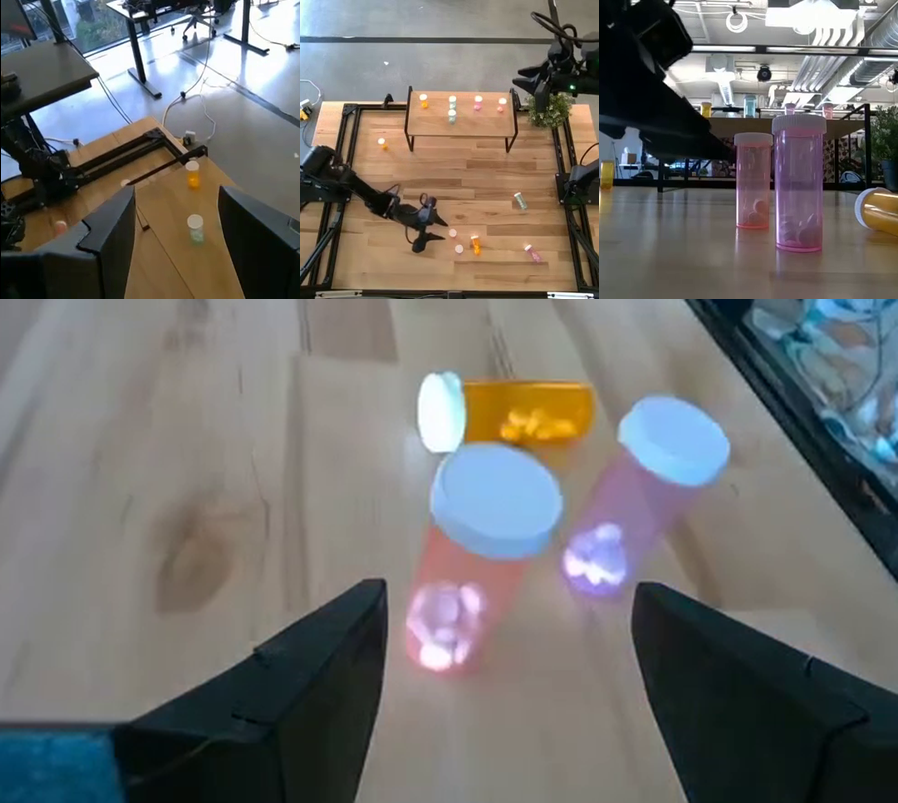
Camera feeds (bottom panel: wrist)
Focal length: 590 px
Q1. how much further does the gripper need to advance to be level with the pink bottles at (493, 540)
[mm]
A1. 5

